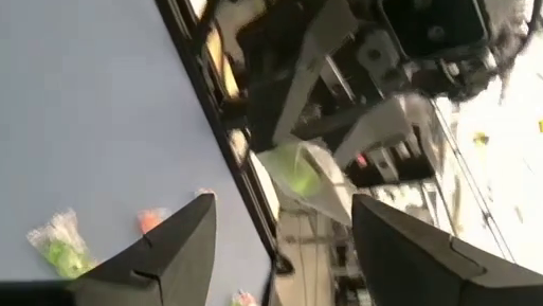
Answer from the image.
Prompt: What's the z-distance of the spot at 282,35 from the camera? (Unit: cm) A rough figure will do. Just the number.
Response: 17

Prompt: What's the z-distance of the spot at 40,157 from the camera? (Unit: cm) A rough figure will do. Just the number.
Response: 26

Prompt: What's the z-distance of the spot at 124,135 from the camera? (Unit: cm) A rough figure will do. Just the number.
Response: 36

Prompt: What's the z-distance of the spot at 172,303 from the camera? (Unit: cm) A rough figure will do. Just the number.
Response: 6

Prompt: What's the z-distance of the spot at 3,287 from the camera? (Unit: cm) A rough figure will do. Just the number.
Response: 3

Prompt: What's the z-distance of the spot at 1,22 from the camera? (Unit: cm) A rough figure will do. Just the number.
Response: 24

